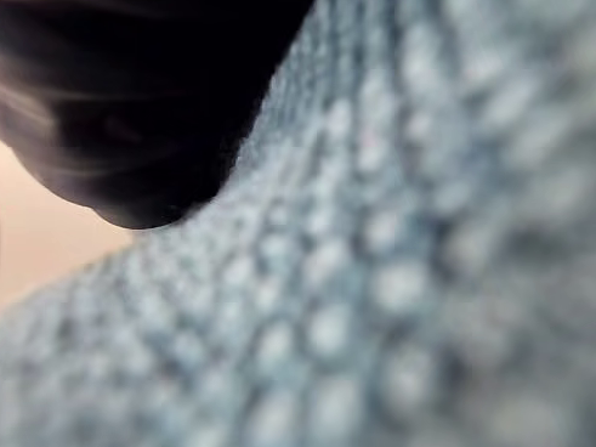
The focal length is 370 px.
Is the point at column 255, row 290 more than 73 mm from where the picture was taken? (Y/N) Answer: N
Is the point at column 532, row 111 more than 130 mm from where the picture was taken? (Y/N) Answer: N
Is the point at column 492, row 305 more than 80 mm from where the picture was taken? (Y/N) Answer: N
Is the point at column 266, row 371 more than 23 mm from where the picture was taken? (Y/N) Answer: Y
